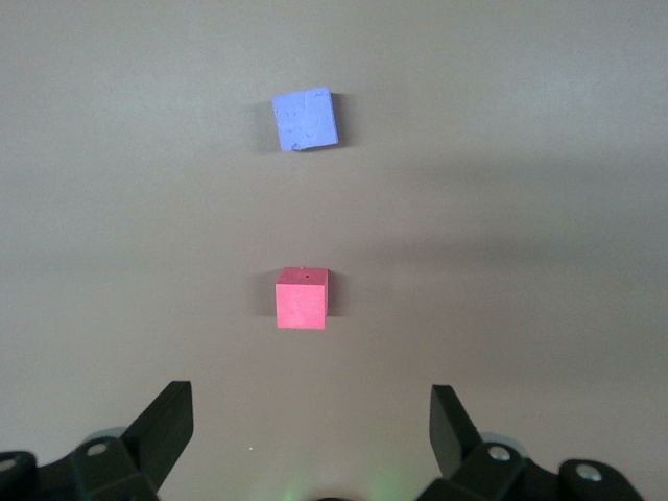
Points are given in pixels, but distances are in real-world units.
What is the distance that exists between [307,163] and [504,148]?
0.796 feet

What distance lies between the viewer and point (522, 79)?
468 millimetres

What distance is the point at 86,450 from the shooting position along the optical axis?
0.108 m

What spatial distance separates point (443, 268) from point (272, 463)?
41.6cm

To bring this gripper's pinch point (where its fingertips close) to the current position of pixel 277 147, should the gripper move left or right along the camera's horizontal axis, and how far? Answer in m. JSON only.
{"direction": "left", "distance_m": 0.064}

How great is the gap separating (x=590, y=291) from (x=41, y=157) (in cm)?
74.3

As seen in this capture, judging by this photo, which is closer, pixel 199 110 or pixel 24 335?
pixel 199 110

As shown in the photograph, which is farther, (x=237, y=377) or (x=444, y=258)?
(x=237, y=377)

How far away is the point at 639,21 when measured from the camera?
44.7cm

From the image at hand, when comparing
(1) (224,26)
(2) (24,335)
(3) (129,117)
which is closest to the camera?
(1) (224,26)

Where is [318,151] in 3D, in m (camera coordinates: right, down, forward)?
(-0.023, -0.128, 0.501)

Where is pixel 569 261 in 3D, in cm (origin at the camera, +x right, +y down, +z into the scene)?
(30.6, 0.8, 53.0)

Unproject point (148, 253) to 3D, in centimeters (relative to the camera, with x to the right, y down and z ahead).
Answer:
(-25.7, -0.3, 54.9)

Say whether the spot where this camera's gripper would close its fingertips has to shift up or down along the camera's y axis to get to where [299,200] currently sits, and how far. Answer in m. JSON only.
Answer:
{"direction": "up", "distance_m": 0.132}

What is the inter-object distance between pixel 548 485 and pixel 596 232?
0.512 m

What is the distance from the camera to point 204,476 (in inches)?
26.04

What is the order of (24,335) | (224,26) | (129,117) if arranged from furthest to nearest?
(24,335)
(129,117)
(224,26)

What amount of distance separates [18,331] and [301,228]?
0.452 metres

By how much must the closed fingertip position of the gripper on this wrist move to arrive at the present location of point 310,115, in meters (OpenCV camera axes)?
(-0.018, -0.212, 0.270)

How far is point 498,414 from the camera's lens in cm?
60.4

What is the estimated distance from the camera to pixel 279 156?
50.5cm

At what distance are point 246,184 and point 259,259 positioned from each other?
0.332ft

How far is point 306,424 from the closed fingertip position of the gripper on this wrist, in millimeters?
501

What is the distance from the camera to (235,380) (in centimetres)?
60.4

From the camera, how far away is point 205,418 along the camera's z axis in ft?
2.056

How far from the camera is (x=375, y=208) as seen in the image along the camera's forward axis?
0.519m

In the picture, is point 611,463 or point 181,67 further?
point 611,463
